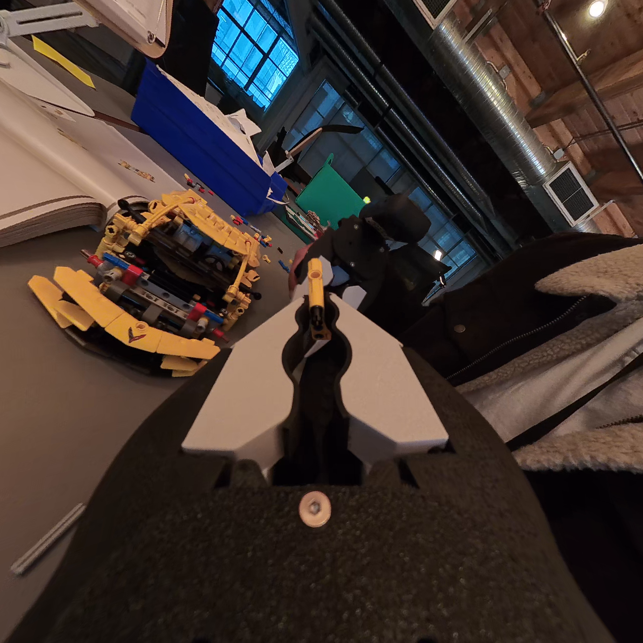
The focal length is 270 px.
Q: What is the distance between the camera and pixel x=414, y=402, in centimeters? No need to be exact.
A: Roughly 8 centimeters from the viewpoint.
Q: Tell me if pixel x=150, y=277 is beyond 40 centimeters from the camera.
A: No
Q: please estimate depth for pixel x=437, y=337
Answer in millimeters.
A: Pixel x=437, y=337 sits about 384 millimeters away.
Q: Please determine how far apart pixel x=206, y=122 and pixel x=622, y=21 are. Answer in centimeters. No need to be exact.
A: Roughly 388 centimeters.
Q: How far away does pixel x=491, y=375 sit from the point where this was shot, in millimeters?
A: The depth is 319 millimeters.
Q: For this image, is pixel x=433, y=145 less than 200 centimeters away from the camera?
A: No
